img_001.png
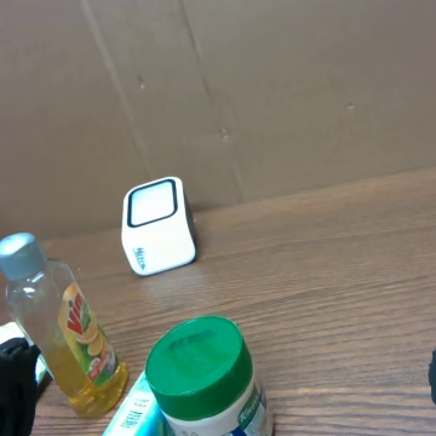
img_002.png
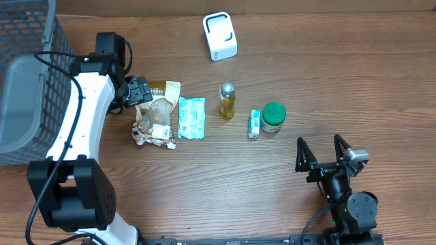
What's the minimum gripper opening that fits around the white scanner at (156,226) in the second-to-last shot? Roughly 9.4 cm.
